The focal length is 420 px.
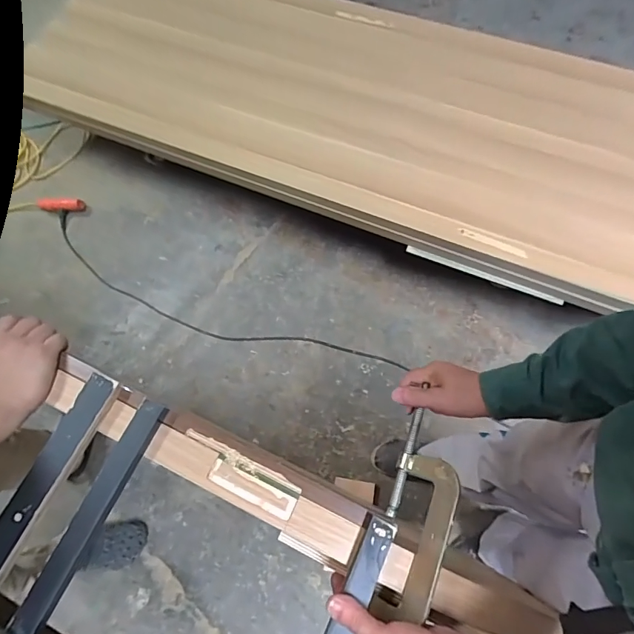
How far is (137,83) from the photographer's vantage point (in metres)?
1.29

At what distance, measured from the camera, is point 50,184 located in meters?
1.48

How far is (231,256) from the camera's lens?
1.44 metres

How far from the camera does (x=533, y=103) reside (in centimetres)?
120.0

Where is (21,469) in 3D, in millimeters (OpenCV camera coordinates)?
(-635, 327, 908)

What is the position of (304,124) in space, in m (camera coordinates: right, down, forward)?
(-0.039, -0.586, 1.283)

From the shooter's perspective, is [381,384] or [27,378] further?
[381,384]

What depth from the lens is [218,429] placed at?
47.82 inches

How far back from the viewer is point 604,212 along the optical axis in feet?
3.61

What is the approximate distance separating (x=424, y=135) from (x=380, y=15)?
48.0 centimetres

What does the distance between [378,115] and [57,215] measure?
1134 mm

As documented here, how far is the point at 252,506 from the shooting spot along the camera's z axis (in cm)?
45.4

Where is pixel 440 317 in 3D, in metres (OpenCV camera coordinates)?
(0.399, 0.001, 1.368)

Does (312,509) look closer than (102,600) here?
Yes

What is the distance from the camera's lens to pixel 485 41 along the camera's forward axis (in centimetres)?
124.3

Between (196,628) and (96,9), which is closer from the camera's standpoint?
(196,628)

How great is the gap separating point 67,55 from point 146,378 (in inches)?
41.20

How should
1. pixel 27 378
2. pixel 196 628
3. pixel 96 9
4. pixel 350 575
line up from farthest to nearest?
1. pixel 96 9
2. pixel 196 628
3. pixel 27 378
4. pixel 350 575

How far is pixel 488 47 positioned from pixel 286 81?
60.8 centimetres

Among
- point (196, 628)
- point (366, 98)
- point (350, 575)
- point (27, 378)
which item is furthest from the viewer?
point (366, 98)

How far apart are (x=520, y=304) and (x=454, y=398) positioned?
98.0 centimetres

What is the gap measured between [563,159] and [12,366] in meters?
1.32

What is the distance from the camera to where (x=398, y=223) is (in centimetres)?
114.6
